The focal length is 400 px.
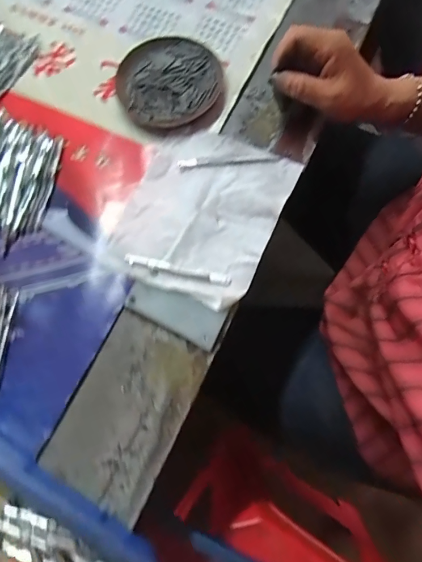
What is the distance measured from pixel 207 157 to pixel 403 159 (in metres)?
0.300

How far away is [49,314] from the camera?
0.389 m

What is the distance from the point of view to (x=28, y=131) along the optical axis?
43.1cm

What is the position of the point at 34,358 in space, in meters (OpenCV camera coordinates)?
(-0.169, 0.075, 0.376)

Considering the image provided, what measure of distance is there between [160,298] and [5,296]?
154mm

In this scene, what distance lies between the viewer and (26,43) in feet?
1.572

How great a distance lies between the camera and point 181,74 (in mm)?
447

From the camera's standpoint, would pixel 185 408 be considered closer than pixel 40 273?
Yes

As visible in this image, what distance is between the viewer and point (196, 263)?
0.382m

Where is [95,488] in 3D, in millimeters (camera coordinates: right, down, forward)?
(-100, 179, 337)

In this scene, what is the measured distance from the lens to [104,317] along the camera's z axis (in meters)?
0.381

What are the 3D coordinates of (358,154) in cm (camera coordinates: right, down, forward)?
(20.0, -17.2, 54.4)

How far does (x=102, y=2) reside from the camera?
0.492 m

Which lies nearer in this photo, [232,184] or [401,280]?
[401,280]

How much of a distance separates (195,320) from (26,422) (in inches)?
7.12

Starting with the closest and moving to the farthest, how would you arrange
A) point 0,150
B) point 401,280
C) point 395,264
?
point 401,280
point 395,264
point 0,150

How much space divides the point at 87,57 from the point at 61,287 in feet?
0.923

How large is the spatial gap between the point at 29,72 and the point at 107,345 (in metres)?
0.337

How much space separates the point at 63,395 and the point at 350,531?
711mm

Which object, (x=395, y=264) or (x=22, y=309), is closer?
(x=395, y=264)

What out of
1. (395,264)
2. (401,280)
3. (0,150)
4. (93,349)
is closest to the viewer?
(401,280)

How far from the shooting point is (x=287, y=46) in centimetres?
36.3

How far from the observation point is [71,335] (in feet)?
1.252
